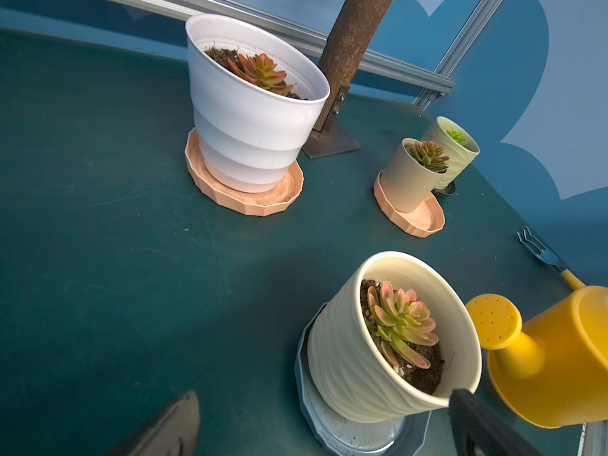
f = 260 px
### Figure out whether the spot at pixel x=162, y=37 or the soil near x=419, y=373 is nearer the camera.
the soil near x=419, y=373

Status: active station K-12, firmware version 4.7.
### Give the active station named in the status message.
Station K-12

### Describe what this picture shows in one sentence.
Potted succulents stand on a dark green surface beside a yellow watering can, with a blue wall behind them.

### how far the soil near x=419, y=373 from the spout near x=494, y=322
~103 millimetres

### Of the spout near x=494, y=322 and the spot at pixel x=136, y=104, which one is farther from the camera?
the spot at pixel x=136, y=104

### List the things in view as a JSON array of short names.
["potted succulents", "plant saucers", "yellow watering can", "small garden fork", "wooden post", "metal rail", "blue wall", "dark green surface"]

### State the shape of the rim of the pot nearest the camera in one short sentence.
The rim of the nearest pot is round.

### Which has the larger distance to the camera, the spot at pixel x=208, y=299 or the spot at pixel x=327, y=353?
the spot at pixel x=208, y=299

